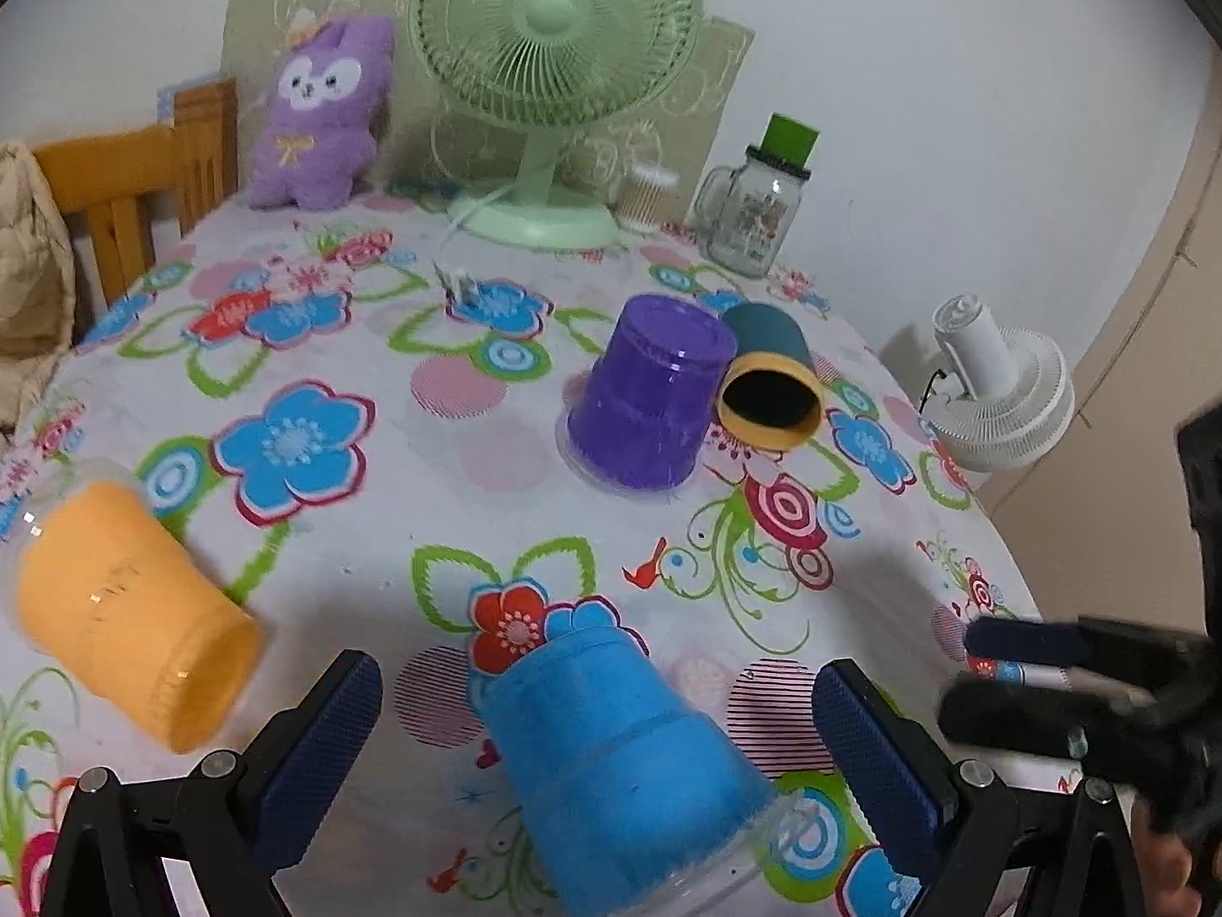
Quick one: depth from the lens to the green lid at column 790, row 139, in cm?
It's roughly 39.9 cm from the lens.
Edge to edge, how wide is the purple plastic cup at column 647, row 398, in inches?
Just about 2.3 in.
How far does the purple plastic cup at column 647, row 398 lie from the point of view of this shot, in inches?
It's about 8.5 in away.
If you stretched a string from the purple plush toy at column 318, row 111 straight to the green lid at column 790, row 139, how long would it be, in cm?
The distance is about 46.1 cm.
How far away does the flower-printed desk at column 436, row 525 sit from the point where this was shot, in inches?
It's 8.4 in away.
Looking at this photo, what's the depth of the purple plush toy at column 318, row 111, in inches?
That's 13.0 in.
